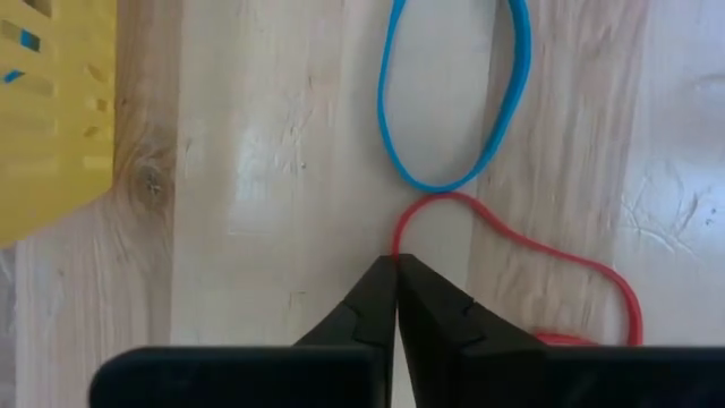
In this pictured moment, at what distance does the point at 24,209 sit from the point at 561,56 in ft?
0.433

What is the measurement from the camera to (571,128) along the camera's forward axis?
108mm

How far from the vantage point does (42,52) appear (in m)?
0.065

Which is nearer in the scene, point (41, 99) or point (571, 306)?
point (41, 99)

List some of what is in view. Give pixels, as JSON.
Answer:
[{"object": "red rubber band", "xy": [515, 243]}]

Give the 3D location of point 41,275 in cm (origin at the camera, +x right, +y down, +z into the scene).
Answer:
(-9.2, 1.9, 10.3)

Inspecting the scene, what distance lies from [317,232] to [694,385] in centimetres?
8.5

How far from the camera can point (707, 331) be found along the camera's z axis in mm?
117

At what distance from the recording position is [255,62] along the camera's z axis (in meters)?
0.100

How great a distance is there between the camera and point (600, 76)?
0.107m

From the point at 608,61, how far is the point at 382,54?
0.219ft

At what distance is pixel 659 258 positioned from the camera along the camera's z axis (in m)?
0.114

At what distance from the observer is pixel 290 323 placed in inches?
4.28

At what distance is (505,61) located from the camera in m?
0.105

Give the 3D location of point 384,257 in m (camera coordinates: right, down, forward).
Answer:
(0.005, 0.014, 0.103)

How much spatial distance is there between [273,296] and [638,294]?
11.3 centimetres

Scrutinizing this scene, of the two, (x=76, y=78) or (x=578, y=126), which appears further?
(x=578, y=126)
